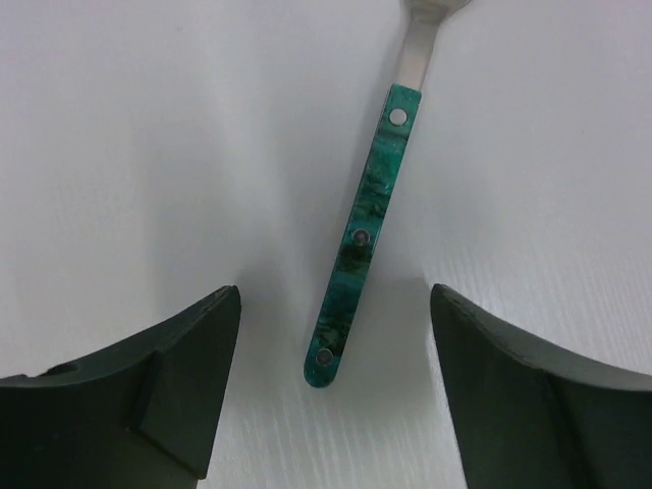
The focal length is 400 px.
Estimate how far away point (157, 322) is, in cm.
14.6
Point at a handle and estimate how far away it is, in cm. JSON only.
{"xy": [392, 131], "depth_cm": 14.3}
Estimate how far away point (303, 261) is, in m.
0.15
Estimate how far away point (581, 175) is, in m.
0.15
